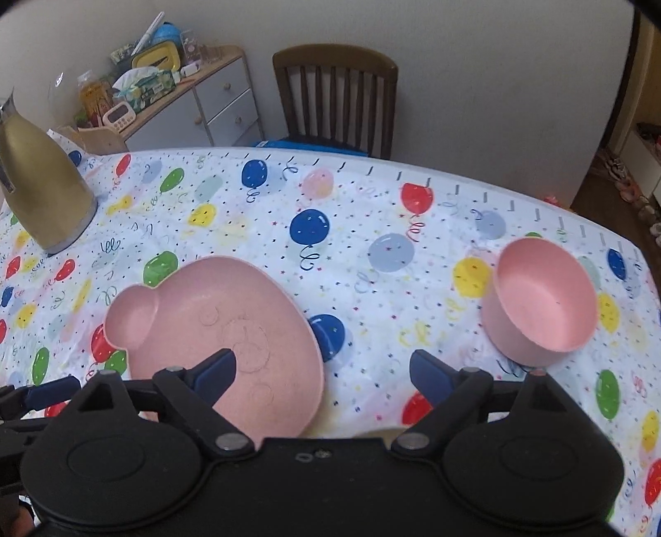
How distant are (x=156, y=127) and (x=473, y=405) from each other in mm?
802

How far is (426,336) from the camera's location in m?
0.24

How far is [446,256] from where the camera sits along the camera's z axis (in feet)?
0.94

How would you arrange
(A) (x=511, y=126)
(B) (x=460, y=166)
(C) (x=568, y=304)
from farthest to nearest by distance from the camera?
1. (B) (x=460, y=166)
2. (A) (x=511, y=126)
3. (C) (x=568, y=304)

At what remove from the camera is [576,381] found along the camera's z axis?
198 millimetres

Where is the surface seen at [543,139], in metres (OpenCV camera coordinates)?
(0.729, -0.469, 0.747)

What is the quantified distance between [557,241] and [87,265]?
600 mm

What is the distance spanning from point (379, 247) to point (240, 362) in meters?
0.17

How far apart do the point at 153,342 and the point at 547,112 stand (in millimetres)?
1124

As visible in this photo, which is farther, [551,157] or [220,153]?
[551,157]

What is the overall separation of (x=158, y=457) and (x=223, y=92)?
1020mm

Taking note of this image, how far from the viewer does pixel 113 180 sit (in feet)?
1.43

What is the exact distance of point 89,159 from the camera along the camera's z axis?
48.4 centimetres

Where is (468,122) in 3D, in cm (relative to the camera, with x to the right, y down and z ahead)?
(46.7, -51.5, 82.0)

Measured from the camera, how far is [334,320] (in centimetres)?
26.0

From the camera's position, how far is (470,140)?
0.87 metres

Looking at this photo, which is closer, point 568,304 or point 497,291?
point 497,291

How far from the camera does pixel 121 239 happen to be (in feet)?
1.14

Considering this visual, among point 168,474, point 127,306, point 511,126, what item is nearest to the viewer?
point 168,474

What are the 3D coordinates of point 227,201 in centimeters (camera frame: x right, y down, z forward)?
(-11.9, -9.8, 36.0)

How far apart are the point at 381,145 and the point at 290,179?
62.1 cm

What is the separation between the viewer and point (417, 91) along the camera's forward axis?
79.7cm
